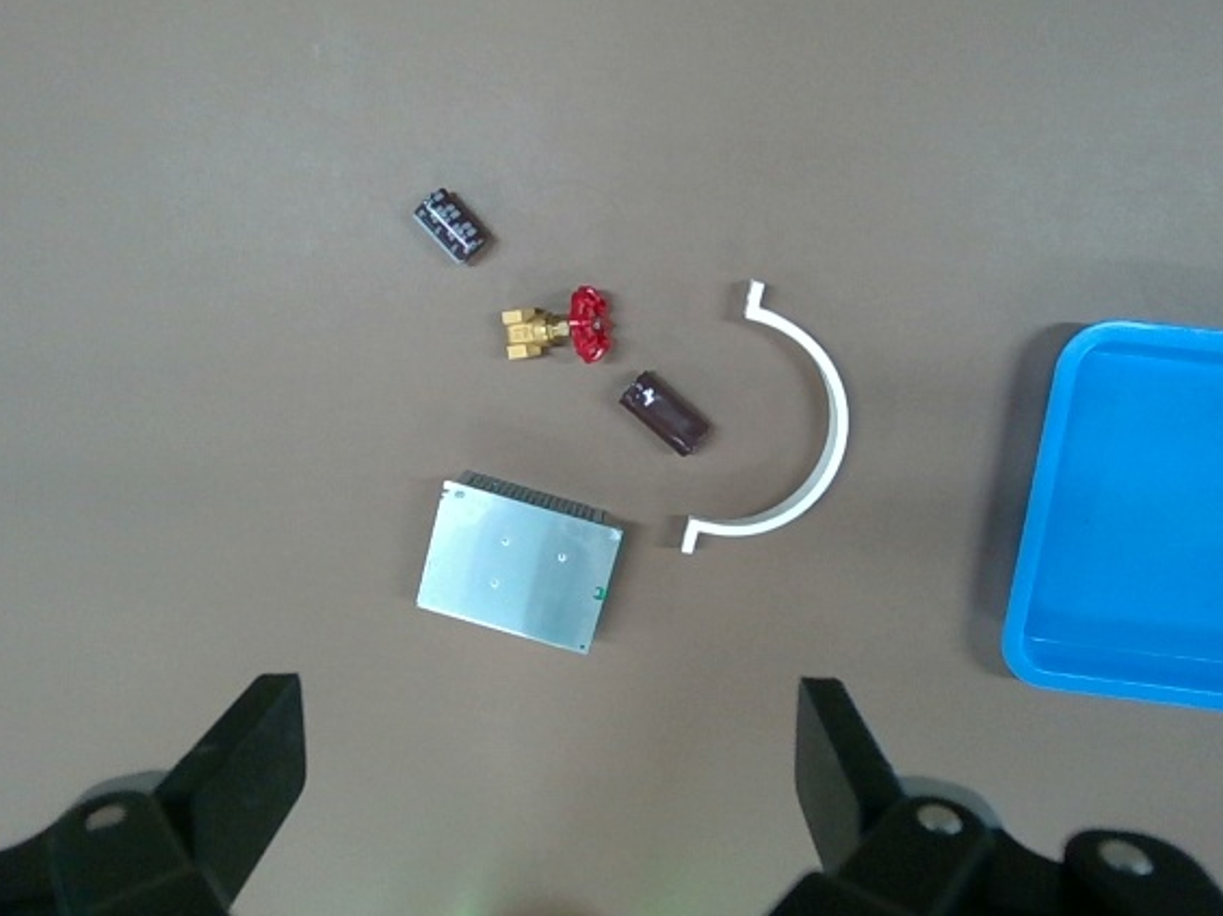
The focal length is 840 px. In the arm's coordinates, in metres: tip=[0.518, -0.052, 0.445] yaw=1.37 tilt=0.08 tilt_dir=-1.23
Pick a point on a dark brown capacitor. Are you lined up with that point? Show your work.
Dark brown capacitor: pixel (650, 397)
Where the gripper would land: (630, 411)
Error right in the picture: about 0.016 m
Error up in the picture: about 0.013 m
Picture right, in the arm's axes = (cos(yaw), sin(yaw)) = (cos(1.37), sin(1.37)) = (0.199, 0.980)
Picture up, in the arm's axes = (-sin(yaw), cos(yaw)) = (-0.980, 0.199)
Move = error right * picture right + error up * picture up = 0.016 * (0.199, 0.980) + 0.013 * (-0.980, 0.199) = (-0.010, 0.018) m
New position = tip + move = (0.518, -0.052) + (-0.010, 0.018) = (0.508, -0.034) m
Length of the move = sqrt((-0.010)^2 + 0.018^2) = 0.021 m
Lined up (within 0.02 m)? 0.021 >= 0.02, so no
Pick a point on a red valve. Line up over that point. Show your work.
Red valve: pixel (587, 319)
Where the gripper would land: (630, 411)
Error right in the picture: about -0.025 m
Error up in the picture: about 0.068 m
Picture right, in the arm's axes = (cos(yaw), sin(yaw)) = (cos(1.37), sin(1.37)) = (0.199, 0.980)
Picture up, in the arm's axes = (-sin(yaw), cos(yaw)) = (-0.980, 0.199)
Move = error right * picture right + error up * picture up = -0.025 * (0.199, 0.980) + 0.068 * (-0.980, 0.199) = (-0.072, -0.011) m
New position = tip + move = (0.518, -0.052) + (-0.072, -0.011) = (0.446, -0.063) m
Length of the move = sqrt((-0.072)^2 + (-0.011)^2) = 0.073 m
Lined up already (within 0.02 m)? 0.073 >= 0.02, so no
